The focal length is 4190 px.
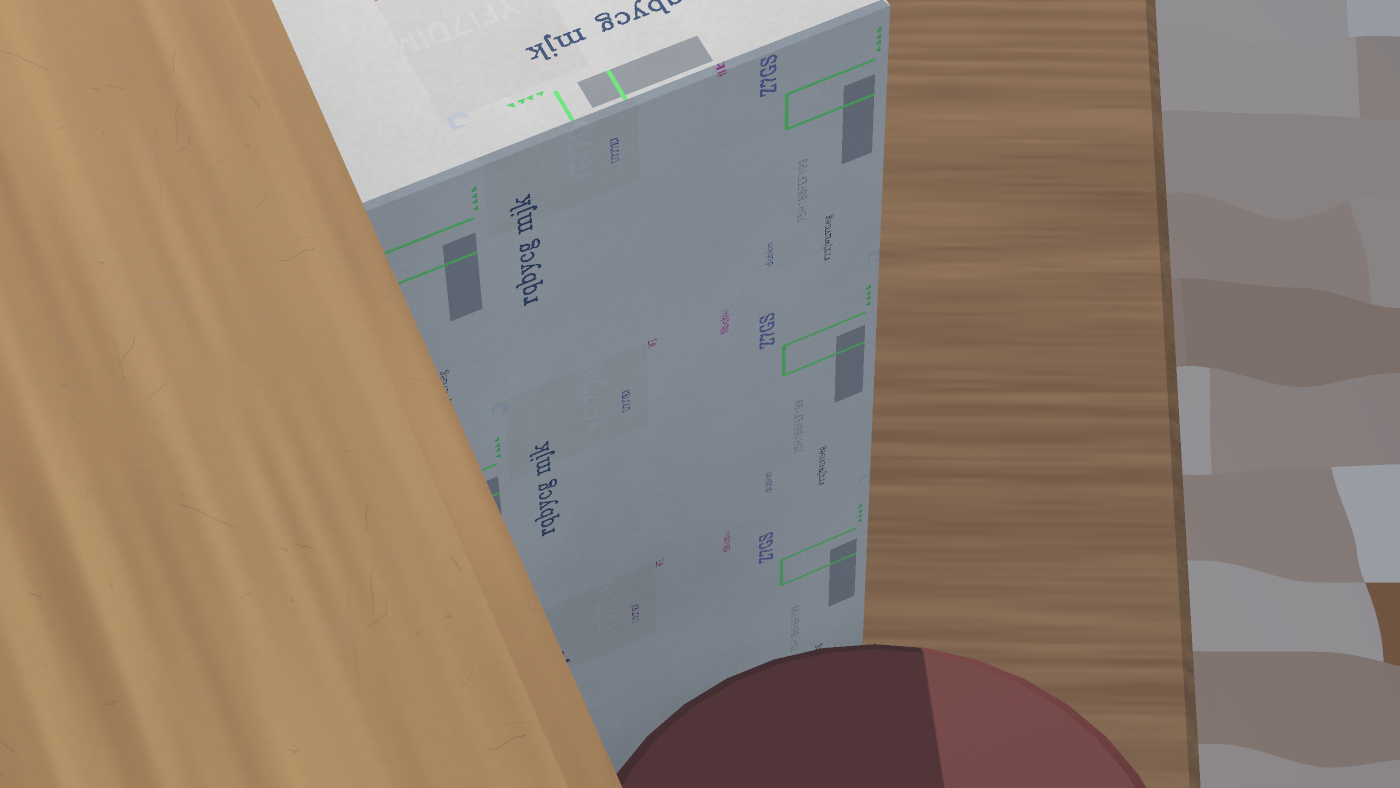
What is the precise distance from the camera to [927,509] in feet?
2.278

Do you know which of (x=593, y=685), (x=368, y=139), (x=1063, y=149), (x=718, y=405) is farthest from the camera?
(x=1063, y=149)

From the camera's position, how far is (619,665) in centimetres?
62.6

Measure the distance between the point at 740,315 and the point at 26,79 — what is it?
204mm

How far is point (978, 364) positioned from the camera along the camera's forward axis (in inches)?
27.97

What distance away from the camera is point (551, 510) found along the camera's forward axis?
58.2 cm

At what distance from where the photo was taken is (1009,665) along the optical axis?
678 millimetres

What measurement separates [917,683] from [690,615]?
2.89 inches

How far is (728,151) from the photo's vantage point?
21.03 inches

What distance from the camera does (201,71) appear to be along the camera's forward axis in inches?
14.72

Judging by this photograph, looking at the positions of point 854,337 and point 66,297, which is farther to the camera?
point 854,337

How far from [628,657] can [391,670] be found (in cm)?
28.7

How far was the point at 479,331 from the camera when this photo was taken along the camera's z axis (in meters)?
0.540

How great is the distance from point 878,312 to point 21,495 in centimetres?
37.9

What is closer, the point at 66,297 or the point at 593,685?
the point at 66,297

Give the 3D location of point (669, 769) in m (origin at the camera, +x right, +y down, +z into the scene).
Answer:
(-0.004, 0.049, 0.550)

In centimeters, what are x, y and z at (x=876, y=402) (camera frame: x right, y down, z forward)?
(3.0, 0.1, 70.6)

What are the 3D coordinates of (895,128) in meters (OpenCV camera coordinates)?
(0.035, -0.047, 0.739)

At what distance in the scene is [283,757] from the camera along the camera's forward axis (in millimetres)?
335

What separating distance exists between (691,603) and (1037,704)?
0.081 metres

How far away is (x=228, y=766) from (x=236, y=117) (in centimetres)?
6.6

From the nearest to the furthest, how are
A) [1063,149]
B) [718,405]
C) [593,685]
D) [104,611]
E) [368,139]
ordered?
1. [104,611]
2. [368,139]
3. [718,405]
4. [593,685]
5. [1063,149]

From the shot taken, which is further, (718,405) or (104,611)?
(718,405)
